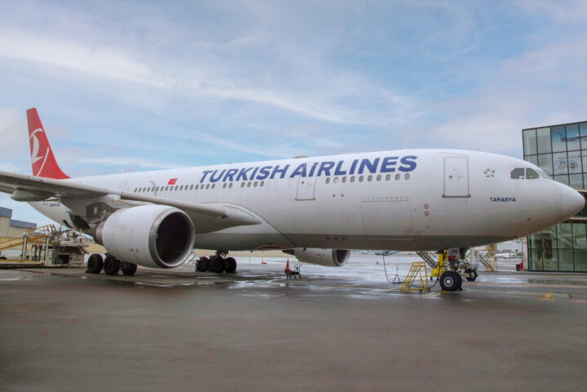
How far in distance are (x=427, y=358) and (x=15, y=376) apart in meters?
3.69

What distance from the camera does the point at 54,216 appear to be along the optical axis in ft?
60.9

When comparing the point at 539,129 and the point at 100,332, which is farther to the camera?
the point at 539,129

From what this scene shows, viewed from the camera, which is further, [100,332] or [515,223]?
[515,223]

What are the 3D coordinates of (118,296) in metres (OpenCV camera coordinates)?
(-3.70, 2.11, 9.33)

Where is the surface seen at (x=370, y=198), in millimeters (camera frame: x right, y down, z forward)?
(2012, 75, 11531)

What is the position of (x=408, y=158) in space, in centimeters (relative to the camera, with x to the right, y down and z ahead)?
(303, -98, 1168)

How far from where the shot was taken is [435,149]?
11859 millimetres

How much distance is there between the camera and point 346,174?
12273 millimetres

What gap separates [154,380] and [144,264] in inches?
291

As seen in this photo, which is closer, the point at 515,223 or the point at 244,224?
the point at 515,223

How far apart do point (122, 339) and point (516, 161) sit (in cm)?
981

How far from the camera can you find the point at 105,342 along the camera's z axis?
4918 millimetres

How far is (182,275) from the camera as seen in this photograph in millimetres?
16547

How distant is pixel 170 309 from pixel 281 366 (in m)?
4.03

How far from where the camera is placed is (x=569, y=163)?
28656mm

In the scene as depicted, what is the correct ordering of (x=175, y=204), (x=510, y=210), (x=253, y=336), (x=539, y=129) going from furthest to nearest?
(x=539, y=129) → (x=175, y=204) → (x=510, y=210) → (x=253, y=336)

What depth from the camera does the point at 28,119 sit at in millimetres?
19125

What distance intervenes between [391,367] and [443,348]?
1074 mm

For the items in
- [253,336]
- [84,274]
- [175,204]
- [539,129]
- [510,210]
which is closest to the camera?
[253,336]

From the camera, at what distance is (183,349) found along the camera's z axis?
464cm

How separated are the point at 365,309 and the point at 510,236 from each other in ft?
16.4

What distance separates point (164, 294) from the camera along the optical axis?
9727mm
